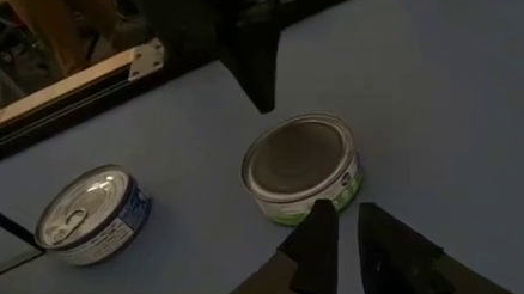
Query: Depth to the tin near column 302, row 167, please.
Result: 252 millimetres.
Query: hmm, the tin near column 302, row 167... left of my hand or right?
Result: Going by the photo, left.
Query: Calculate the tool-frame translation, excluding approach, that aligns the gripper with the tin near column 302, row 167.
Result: It's 21 millimetres left and 39 millimetres down.
